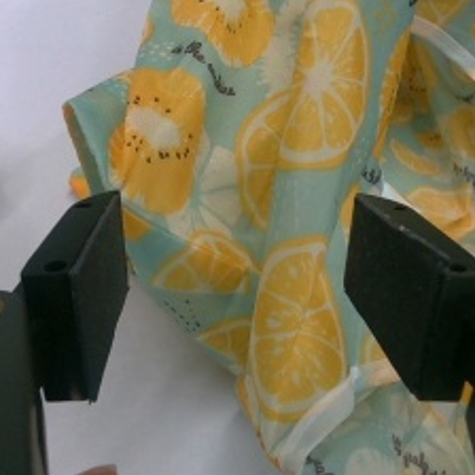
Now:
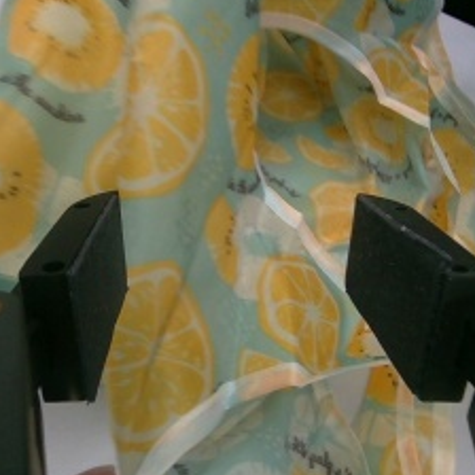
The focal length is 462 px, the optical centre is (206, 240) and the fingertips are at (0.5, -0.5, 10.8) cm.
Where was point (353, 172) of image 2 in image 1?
[446, 180]
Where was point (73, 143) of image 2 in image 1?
[226, 114]
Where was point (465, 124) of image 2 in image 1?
out of view
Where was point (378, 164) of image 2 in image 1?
out of view
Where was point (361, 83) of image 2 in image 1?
[459, 93]
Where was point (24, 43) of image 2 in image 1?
[192, 12]
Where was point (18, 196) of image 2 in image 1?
[187, 158]
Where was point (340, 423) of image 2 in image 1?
[439, 424]
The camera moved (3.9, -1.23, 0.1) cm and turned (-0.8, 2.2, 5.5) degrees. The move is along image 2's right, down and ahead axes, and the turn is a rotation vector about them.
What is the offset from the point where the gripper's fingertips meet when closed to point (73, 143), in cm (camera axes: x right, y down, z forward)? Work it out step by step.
Same point in image 1: (226, 114)
Lens distortion: small
Corrected for the turn = (226, 114) rotated by (0.8, -2.2, -5.5) degrees = (196, 107)
Disparity in x = 196 - 73 = 123 px
Pixels from centre = 196 - 206 = -10 px
Depth = (focal length * move right - pixels from centre * move ahead) / disparity = (462 * 3.9 - (-10) * 0.1) / 123 = (1801.8 - (-1)) / 123 = 1802.8 / 123 = 14.7 cm
Right of the camera = (x - centre x) * depth / focal length = (73 - 206) * 14.7 / 462 = -4.2 cm
Down from the camera = (y - centre y) * depth / focal length = (143 - 240) * 14.7 / 462 = -3.1 cm
From the fingertips = (right, down, depth) - fingertips = (-4.2, -3.1, 14.7) - (0.5, -0.5, 10.8) = (-4.7, -2.6, 3.9) cm
Between the fingers? no
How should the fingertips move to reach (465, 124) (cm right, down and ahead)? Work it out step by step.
Same point in image 1: out of view, so can't triangulate
Estimated depth ~ 24.7 cm
Right of the camera ~ 14.0 cm
Down from the camera ~ -6.3 cm
From the fingertips = (right, down, depth) - fingertips = (14.0, -6.3, 24.7) - (0.5, -0.5, 10.8) = (13.5, -5.8, 13.9) cm
Between the fingers? no
